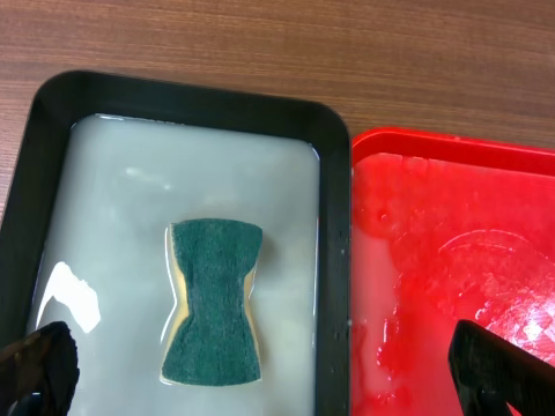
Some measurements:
how much to nudge the hand left or right for the sponge seen at [212, 356]
Options: right by 2.6 cm | left by 2.6 cm
left by 2.6 cm
If the gripper were to line up with the red tray seen at [491, 224], would it shift left or right?
Options: left | right
right
Forward gap along the gripper's pointing direction between gripper tips and the sponge seen at [212, 356]?
Options: 3.5 cm | 10.2 cm | 5.0 cm | 7.2 cm
7.2 cm
